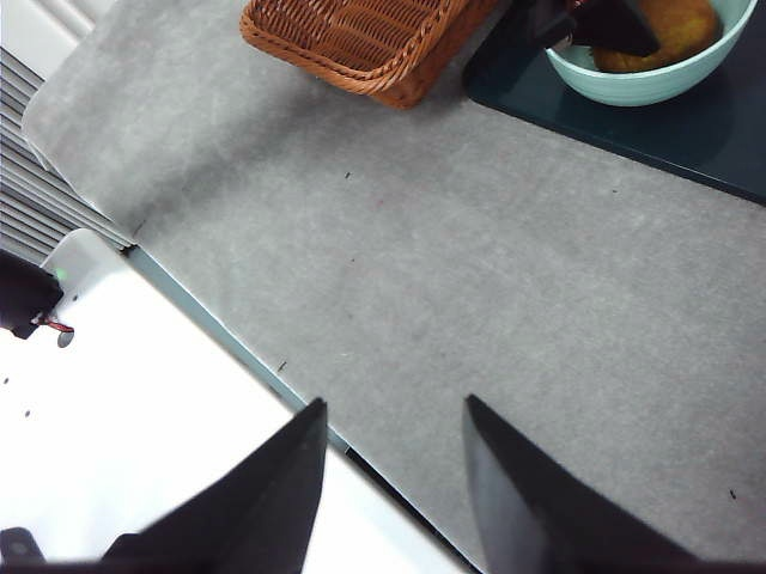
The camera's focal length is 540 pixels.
Would a straight-line move of 20cm from the gripper's fingertips be too short to reach the bowl at 645,80?
Answer:
Yes.
the spot where the fruit at 657,28 is: what camera-relative move (left/right, up/down, forward/back) gets the bowl at 645,80 there? (in cm)
Answer:
Right: 1.5cm, up: 3.8cm, forward: 1.7cm.
